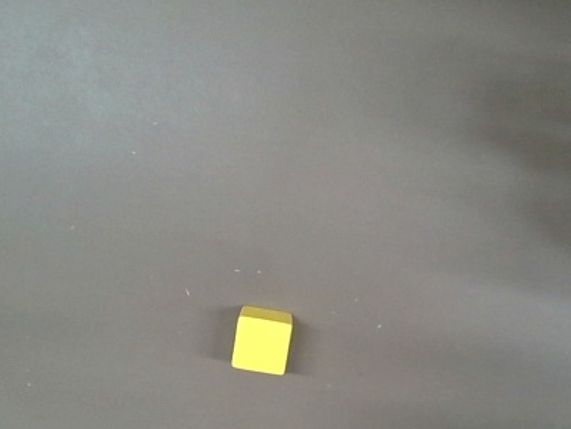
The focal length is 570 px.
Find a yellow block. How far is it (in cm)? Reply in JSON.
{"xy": [264, 329], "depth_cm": 52.2}
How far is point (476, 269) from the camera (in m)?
0.559
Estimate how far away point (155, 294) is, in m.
0.571
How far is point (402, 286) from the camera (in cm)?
56.4
